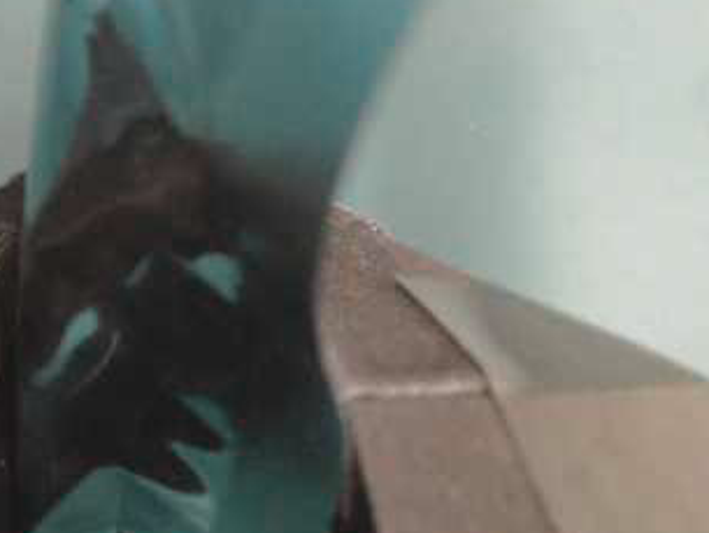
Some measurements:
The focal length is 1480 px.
Distance of the surface at column 640, row 152 from camera < 10 in? Return a boolean. Answer: True
Let me check the distance from the surface at column 693, row 89 to the surface at column 640, row 152. Report lengths in inches. Answer: 0.6 in
From where this photo was taken, how far away is the surface at column 605, row 29 in inches? Answer: 8.4 in
From this vantage point, how far off is the surface at column 693, row 89 in inches? Answer: 8.4 in
Estimate how far from the lens the surface at column 663, row 313 is. Report lengths in inches. Answer: 7.7 in
I'd like the distance from the camera to the surface at column 475, row 192. Report lengths in inches. Answer: 7.7 in
